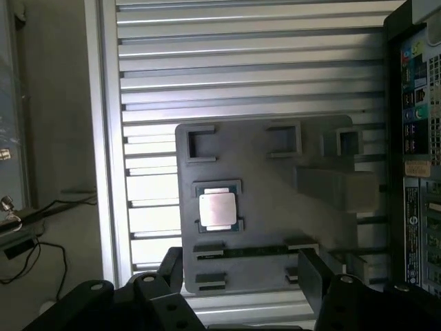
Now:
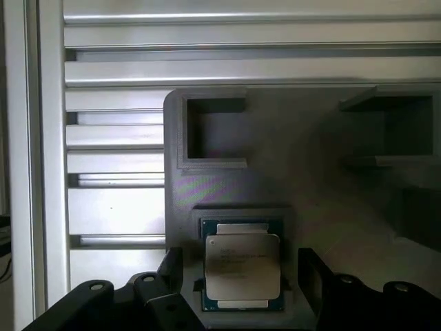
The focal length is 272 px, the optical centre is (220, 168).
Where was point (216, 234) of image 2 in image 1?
[204, 194]
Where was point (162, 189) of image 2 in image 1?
[176, 174]
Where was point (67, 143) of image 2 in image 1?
[125, 153]
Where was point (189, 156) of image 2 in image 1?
[189, 157]
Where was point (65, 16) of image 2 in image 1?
[122, 88]
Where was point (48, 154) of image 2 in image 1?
[115, 159]
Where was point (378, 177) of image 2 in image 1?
[284, 163]
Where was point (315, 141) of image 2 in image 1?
[252, 146]
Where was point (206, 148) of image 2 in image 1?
[198, 152]
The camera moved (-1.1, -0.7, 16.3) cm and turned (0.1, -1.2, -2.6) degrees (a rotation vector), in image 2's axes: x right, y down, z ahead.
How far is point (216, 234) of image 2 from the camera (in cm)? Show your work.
In image 1: (204, 194)
Lens distortion: small
With the camera's turn undone = (204, 194) rotated by (-0.1, 1.2, 2.6) degrees = (209, 194)
Disparity in y = 194 - 234 = -40 px
Pixels from centre = 194 - 168 = 26 px
Depth = (focal length * move down - pixels from centre * move ahead) / disparity = (272 * (-0.7) - 26 * 16.3) / (-40) = (-190.4 - 423.8) / (-40) = -614.2 / (-40) = 15.4 cm
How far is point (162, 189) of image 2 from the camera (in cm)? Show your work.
In image 1: (176, 174)
Lens distortion: small
With the camera's turn undone = (176, 174) rotated by (-0.1, 1.2, 2.6) degrees = (182, 173)
Disparity in x = 182 - 162 = 20 px
Pixels from centre = 182 - 220 = -38 px
Depth = (focal length * move right - pixels from centre * move ahead) / disparity = (272 * (-1.1) - (-38) * 16.3) / 20 = (-299.2 - (-619.4)) / 20 = 320.2 / 20 = 16.0 cm
